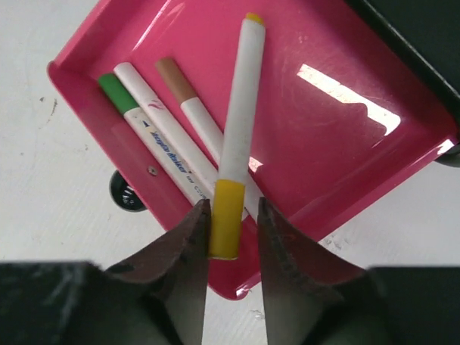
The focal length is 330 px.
Lining my fingers up with the yellow cap seen at (x=228, y=189) takes a sideways move of 0.002 metres to the left.
The lateral move that lines the hand up with the marker seen at (x=242, y=106) is 0.004 metres to the right.
Looking down the gripper's axis, the fingertips are behind the marker seen at (x=242, y=106) by 0.037 metres.
The distance from the camera to the yellow cap seen at (x=228, y=189) is 0.137 metres.
